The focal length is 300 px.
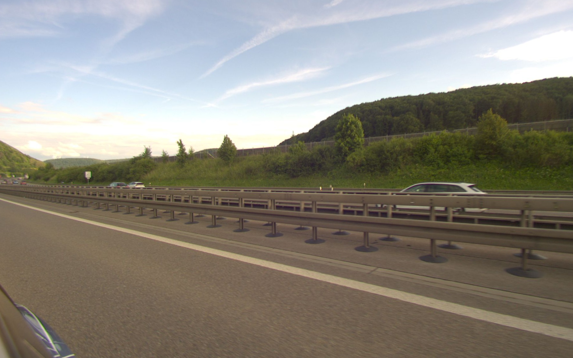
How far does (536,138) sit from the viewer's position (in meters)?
31.4

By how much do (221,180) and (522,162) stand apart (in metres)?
42.2

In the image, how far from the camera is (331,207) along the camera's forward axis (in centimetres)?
842

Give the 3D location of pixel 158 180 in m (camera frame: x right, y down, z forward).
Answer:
(-27.49, 0.43, 64.74)

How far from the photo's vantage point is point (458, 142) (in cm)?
3685

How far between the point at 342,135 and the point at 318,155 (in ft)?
14.1

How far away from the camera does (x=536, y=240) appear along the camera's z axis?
4345mm

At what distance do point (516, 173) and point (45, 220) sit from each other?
3833 centimetres

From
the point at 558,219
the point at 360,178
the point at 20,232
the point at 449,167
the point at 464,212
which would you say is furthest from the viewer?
the point at 360,178

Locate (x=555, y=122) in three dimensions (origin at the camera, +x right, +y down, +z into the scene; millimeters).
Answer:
(30809, -6326, 35017)

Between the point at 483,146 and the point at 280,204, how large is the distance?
32.7 metres

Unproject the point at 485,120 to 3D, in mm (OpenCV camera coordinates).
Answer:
(22017, -6282, 33667)

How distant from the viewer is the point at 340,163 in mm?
43310

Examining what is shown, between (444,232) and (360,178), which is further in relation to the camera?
(360,178)

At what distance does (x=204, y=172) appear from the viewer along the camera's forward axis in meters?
58.9

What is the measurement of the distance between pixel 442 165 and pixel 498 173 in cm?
542

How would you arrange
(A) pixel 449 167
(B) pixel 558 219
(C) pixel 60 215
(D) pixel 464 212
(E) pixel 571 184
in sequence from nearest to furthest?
(B) pixel 558 219
(D) pixel 464 212
(C) pixel 60 215
(E) pixel 571 184
(A) pixel 449 167

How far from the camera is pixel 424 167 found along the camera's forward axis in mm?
36538

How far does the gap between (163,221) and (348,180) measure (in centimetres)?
3170

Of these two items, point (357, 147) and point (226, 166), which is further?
point (226, 166)

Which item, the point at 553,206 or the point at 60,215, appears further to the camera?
the point at 60,215

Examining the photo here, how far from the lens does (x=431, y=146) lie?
3745 cm

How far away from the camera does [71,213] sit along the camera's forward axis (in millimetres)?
15524
